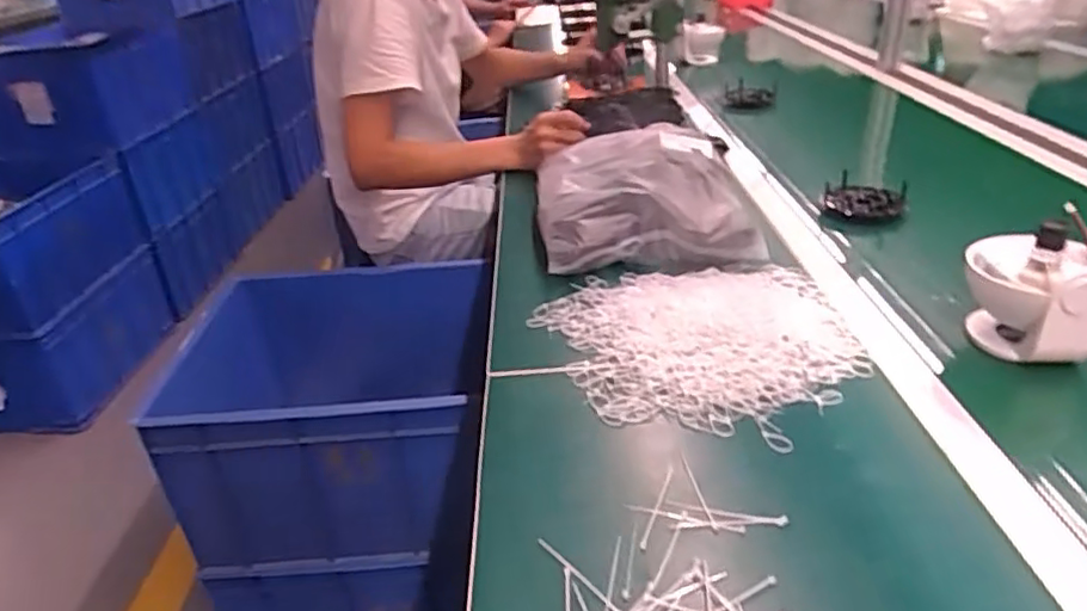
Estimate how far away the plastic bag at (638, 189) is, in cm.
90.7
